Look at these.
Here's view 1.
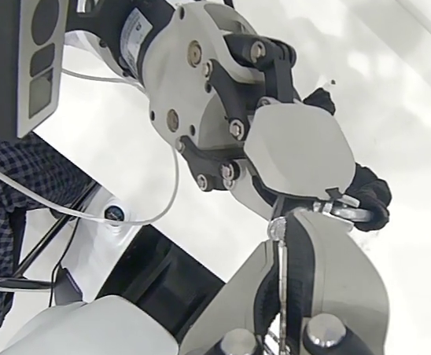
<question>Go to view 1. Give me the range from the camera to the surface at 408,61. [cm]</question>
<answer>I'd say 36.6 cm.</answer>
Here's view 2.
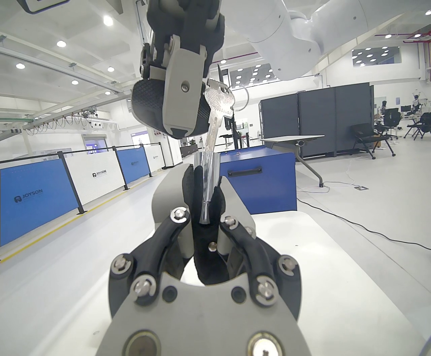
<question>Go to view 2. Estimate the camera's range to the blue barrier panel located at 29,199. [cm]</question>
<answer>Looks like 233.1 cm.</answer>
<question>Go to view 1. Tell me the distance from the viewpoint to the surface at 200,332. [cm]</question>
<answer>9.1 cm.</answer>
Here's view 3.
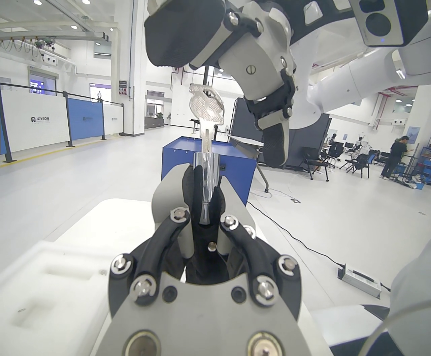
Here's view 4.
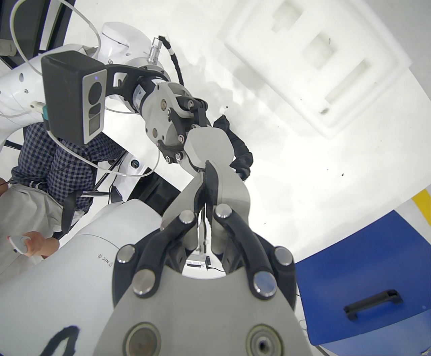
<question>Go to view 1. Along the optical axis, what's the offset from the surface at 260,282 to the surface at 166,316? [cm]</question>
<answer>86.7 cm behind.</answer>
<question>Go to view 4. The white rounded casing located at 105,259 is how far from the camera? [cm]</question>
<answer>35.7 cm or so.</answer>
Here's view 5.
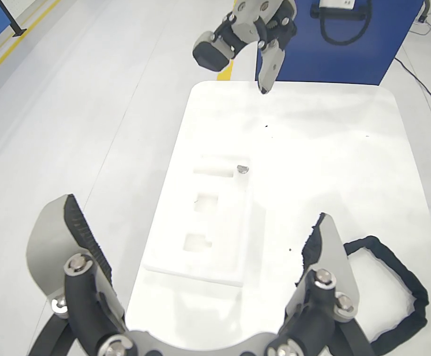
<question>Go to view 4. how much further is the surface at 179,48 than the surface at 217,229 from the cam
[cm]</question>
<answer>Around 26.9 cm deeper.</answer>
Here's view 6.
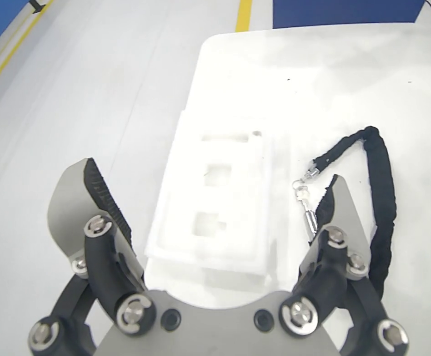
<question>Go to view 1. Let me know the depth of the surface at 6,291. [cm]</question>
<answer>87.4 cm or so.</answer>
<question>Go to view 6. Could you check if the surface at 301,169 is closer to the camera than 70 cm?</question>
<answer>Yes.</answer>
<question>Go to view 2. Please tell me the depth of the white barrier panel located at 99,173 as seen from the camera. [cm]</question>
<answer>It's roughly 368.2 cm from the lens.</answer>
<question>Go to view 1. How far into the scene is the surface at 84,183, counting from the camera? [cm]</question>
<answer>It's roughly 107.4 cm from the lens.</answer>
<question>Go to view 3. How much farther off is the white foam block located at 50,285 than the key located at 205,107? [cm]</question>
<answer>12.7 cm more distance.</answer>
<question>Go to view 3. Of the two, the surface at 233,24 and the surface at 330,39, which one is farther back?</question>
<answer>The surface at 330,39 is further.</answer>
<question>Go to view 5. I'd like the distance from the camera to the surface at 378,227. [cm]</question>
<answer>About 46.5 cm.</answer>
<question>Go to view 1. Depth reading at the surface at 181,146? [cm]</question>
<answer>Depth: 21.0 cm.</answer>
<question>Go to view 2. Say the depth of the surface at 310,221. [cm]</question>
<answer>About 52.2 cm.</answer>
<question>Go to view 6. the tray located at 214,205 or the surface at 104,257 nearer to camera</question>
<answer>It's the surface at 104,257.</answer>
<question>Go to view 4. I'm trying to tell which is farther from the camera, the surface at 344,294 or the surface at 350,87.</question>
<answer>I'd go with the surface at 344,294.</answer>
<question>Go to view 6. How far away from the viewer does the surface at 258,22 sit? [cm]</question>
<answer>150.3 cm from the camera.</answer>
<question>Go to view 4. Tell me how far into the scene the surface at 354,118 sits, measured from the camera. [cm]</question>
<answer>Roughly 34.5 cm from the viewpoint.</answer>
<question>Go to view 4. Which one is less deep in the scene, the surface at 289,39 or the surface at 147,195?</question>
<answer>The surface at 289,39 is closest.</answer>
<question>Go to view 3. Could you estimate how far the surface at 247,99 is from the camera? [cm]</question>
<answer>Estimated at 16.5 cm.</answer>
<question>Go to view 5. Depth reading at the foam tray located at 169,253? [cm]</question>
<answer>Roughly 42.1 cm from the viewpoint.</answer>
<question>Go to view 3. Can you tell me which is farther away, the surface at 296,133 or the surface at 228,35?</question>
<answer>The surface at 296,133, by depth.</answer>
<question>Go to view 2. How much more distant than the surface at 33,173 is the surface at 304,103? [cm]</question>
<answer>Depth difference is 120.2 cm.</answer>
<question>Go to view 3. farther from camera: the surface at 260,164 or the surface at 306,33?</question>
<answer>The surface at 260,164 is further.</answer>
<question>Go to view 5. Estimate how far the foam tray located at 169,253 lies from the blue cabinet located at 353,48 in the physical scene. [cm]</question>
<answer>roughly 77.7 cm</answer>
